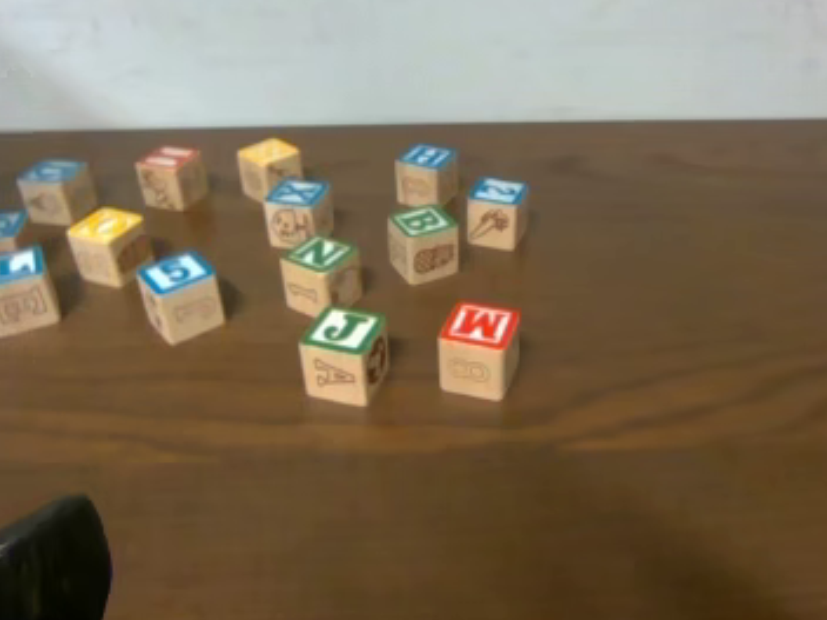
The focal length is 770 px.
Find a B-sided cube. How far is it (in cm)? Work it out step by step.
Pixel: (346, 344)
Endpoints: (299, 348), (389, 364)
Size in the image = √((389 − 299)² + (364 − 348)²) = 91 px
Real size ≈ 4.1 cm
Distance from the camera = focal length × real size / size in the image = 770 × 4.1 / 91 = 34.7 cm
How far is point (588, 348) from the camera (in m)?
0.37
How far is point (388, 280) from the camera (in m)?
0.42
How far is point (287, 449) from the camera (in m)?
0.32
